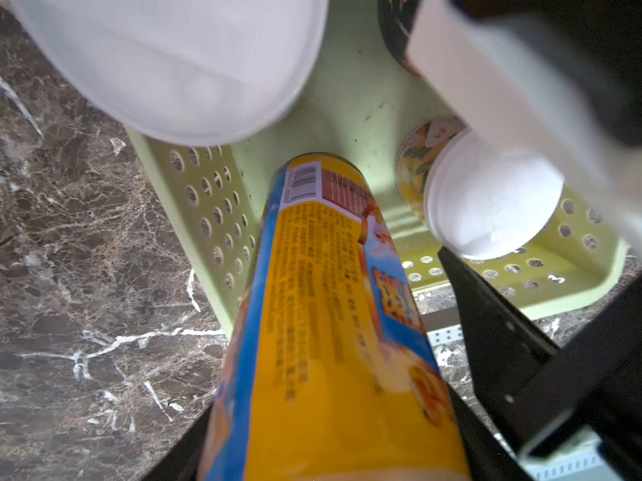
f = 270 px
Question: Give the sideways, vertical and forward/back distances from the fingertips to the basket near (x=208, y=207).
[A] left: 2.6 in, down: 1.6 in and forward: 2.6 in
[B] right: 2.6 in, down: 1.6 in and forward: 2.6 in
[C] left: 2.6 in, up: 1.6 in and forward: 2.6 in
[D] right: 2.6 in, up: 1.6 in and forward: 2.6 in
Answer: C

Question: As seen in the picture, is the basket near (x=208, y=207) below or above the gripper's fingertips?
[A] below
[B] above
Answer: B

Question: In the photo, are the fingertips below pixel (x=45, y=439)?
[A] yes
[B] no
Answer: B

